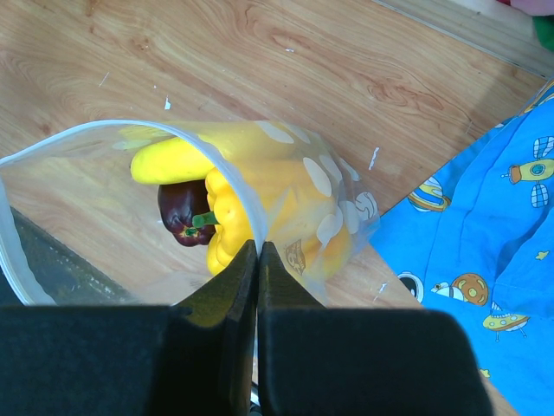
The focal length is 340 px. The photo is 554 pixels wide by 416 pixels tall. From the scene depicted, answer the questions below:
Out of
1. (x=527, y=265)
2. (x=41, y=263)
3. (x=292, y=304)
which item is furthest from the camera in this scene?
(x=41, y=263)

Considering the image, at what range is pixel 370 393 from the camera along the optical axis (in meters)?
0.029

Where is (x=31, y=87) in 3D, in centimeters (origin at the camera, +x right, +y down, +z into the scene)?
(-32.1, -15.6, 44.1)

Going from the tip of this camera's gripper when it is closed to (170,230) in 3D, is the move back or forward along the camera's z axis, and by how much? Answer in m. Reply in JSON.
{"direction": "forward", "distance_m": 0.135}

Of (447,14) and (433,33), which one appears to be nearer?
(447,14)

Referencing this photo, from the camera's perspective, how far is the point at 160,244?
1.359ft

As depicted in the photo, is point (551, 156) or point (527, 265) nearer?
point (551, 156)

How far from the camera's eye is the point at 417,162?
36.3cm

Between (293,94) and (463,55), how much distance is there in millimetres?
185

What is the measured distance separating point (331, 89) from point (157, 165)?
22.0 centimetres

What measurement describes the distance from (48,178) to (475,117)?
52.0 cm

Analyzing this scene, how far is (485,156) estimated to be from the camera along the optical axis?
30.0 centimetres

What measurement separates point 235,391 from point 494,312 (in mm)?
377

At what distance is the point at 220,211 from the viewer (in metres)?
0.202

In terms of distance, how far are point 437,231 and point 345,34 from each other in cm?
23.9

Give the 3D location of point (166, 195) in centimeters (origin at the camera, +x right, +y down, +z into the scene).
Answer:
(-9.2, -0.9, 28.6)

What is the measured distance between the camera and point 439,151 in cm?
35.9

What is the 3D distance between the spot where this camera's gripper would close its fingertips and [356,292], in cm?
25.9

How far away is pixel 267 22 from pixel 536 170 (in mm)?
317

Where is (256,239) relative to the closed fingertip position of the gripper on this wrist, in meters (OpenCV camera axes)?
(-0.001, -0.006, -0.013)

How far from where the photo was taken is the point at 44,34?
43.6 centimetres

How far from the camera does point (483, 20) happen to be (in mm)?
309

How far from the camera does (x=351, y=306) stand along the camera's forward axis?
377mm

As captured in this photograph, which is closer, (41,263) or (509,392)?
(509,392)

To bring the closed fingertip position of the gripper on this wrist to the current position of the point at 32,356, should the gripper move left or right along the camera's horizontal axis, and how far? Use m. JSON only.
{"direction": "left", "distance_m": 0.016}

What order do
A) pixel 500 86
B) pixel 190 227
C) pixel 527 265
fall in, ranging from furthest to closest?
pixel 500 86 → pixel 527 265 → pixel 190 227

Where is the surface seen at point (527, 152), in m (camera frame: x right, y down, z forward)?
(0.225, -0.047, 0.295)
